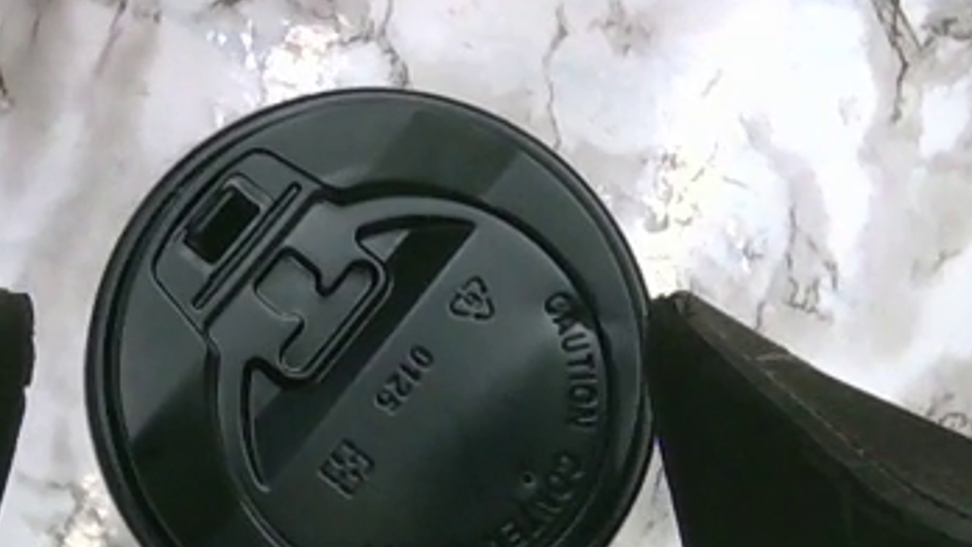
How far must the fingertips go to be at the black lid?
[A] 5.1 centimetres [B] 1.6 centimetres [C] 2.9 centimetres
[B] 1.6 centimetres
